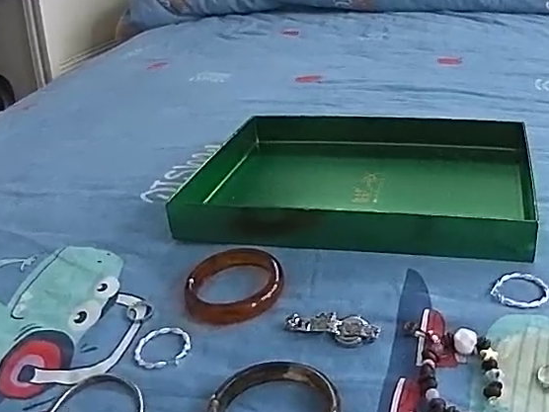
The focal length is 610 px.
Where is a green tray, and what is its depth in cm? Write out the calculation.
Position in the image: (389, 185)
Edge pixels: (197, 172), (535, 192)
Size in the image = √((535 - 197)² + (192 - 172)²) = 339 px
Real size ≈ 31.3 cm
Depth = focal length × real size / size in the image = 610 × 31.3 / 339 = 56.3 cm
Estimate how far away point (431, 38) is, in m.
1.19
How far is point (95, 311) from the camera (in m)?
0.44
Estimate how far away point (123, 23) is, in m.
1.65
